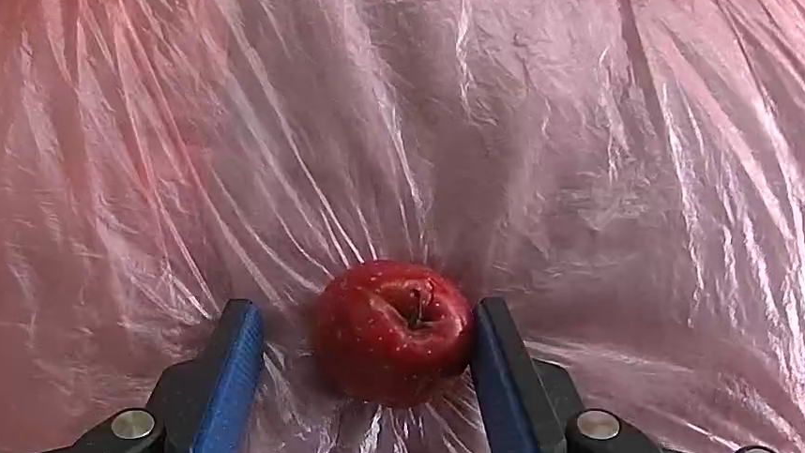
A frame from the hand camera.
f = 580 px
Can you estimate how wide the red apple located at (391, 322) actually is? -> 30 mm
